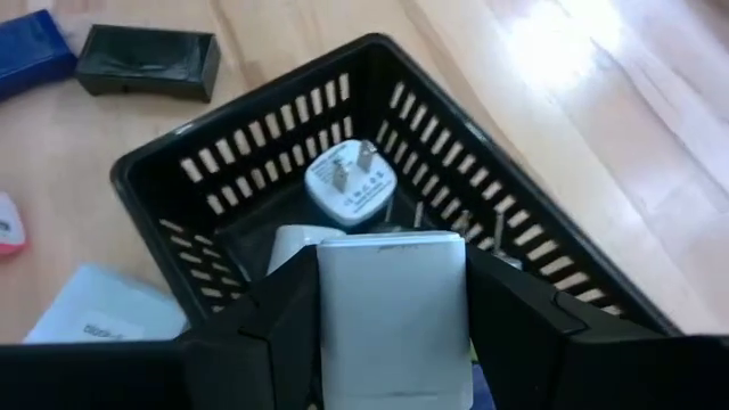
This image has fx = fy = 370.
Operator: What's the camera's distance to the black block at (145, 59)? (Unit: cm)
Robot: Around 18.2 centimeters
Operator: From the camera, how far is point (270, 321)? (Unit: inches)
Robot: Around 2.6 inches
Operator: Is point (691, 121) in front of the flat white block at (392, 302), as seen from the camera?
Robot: No
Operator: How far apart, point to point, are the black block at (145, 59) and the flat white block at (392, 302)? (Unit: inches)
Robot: Around 6.9 inches
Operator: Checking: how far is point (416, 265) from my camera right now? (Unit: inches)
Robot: Around 3.5 inches
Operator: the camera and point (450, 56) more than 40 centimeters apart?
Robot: No
